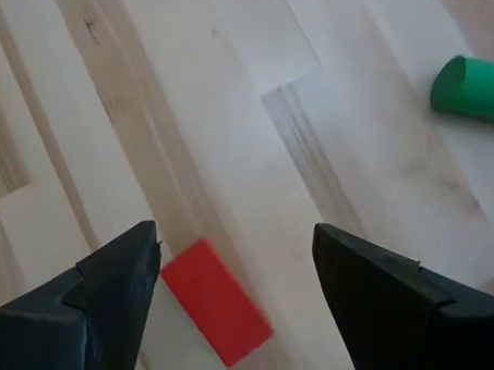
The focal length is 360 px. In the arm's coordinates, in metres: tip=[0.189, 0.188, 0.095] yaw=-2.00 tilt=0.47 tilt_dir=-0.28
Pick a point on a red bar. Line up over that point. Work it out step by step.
Red bar: at (215, 300)
Where the gripper would land: (235, 225)
Offset right in the picture ≈ -0.009 m
Offset up in the picture ≈ -0.037 m
Picture right, in the arm's axes = (cos(yaw), sin(yaw)) = (cos(-2.00), sin(-2.00)) = (-0.416, -0.909)
Picture up, in the arm's axes = (-sin(yaw), cos(yaw)) = (0.909, -0.416)
Move = offset right × picture right + offset up × picture up = -0.009 × (-0.416, -0.909) + (-0.037) × (0.909, -0.416) = (-0.030, 0.024) m
Target = tip + move = (0.189, 0.188) + (-0.030, 0.024) = (0.159, 0.212) m
Distance to move = √((-0.030)² + 0.024²) = 0.038 m
Lined up to begin with (within 0.02 m)? 0.038 ≥ 0.02, so no
